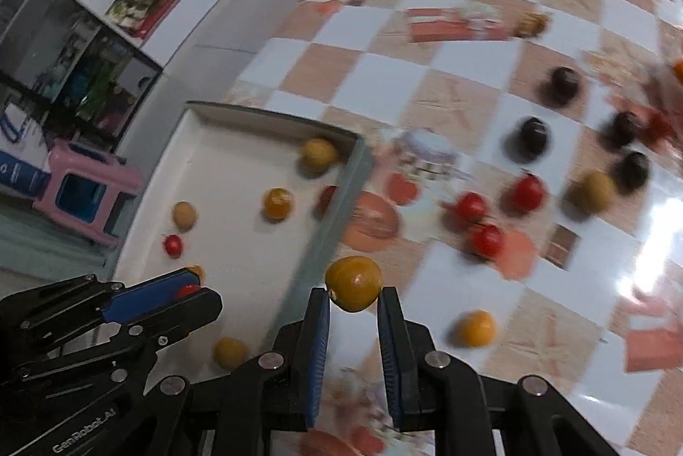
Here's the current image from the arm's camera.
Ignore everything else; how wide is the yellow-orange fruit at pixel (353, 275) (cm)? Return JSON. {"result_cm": 2.0}
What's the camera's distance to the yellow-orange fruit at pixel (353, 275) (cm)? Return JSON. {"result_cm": 11.6}
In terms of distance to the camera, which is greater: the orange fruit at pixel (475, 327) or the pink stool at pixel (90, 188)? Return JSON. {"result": "pink stool"}
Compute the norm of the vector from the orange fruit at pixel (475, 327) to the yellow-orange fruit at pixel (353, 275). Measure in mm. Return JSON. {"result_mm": 94}
